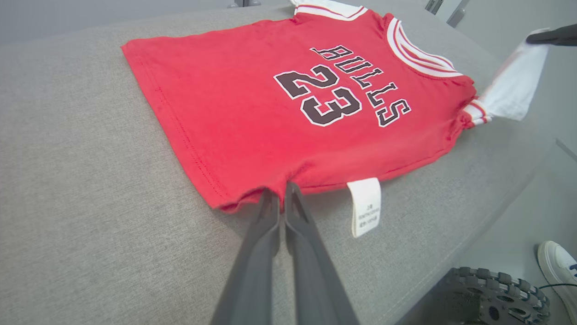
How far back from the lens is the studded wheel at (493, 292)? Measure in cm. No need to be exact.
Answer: 37 centimetres
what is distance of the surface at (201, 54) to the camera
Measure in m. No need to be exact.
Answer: 0.28 metres
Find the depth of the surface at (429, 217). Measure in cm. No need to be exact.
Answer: 24 centimetres
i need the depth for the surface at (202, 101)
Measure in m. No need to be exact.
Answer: 0.24 metres
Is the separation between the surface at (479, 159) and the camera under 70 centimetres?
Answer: Yes
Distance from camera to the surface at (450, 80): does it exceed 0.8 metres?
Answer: No
